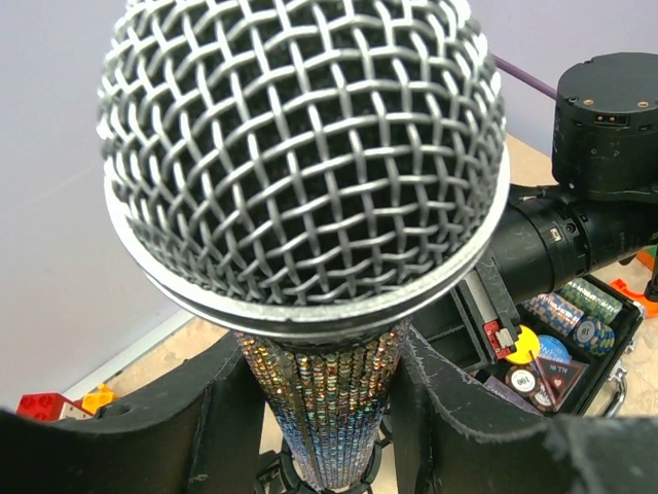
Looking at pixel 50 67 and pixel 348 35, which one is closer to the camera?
pixel 348 35

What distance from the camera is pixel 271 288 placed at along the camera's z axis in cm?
5.8

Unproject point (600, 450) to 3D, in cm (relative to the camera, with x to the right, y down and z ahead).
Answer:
(2.0, 1.5, 3.1)

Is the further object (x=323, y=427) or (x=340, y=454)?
(x=340, y=454)

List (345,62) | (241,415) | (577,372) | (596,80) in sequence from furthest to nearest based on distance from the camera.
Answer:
1. (577,372)
2. (596,80)
3. (241,415)
4. (345,62)

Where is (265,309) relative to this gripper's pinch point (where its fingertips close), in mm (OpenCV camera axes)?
(-8, -17, -89)

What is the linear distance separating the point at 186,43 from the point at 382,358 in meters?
0.066

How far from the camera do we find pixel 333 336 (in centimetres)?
6.3

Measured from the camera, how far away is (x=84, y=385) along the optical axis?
0.562 m

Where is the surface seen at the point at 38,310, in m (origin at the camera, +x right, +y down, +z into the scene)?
(-0.305, 0.067, 0.476)

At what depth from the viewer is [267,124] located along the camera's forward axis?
5.0 cm

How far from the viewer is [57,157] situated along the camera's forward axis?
40.2cm

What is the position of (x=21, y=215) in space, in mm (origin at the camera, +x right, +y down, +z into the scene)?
(-277, -28, 409)

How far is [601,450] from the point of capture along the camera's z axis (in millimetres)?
31

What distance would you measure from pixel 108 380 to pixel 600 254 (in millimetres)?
559

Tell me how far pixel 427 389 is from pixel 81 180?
434 mm

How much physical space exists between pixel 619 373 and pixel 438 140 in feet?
1.840

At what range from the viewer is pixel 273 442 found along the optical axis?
49.5cm

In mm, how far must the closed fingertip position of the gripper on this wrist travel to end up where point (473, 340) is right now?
114

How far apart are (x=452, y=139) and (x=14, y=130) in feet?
1.382

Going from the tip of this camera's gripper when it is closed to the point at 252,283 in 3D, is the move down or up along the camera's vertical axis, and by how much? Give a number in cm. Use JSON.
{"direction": "up", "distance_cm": 2.1}

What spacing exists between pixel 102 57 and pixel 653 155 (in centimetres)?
40.5

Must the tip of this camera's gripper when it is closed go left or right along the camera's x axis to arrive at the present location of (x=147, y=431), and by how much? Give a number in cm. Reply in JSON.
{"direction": "left", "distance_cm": 2.4}

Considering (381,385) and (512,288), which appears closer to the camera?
(381,385)

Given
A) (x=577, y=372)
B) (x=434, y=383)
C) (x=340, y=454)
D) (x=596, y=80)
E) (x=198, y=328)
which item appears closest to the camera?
(x=434, y=383)

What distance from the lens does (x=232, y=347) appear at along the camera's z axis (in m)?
0.111

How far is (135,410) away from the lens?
74mm
